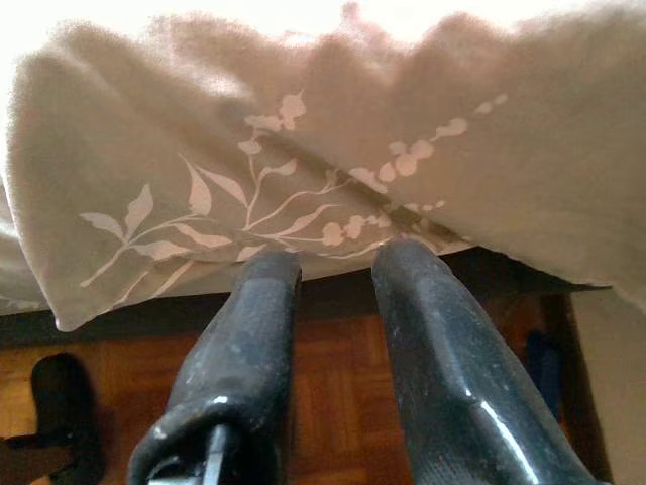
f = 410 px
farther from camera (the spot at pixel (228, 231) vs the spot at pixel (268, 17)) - The spot at pixel (228, 231)
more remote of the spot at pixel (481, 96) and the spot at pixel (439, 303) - The spot at pixel (481, 96)
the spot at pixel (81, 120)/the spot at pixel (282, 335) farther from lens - The spot at pixel (81, 120)
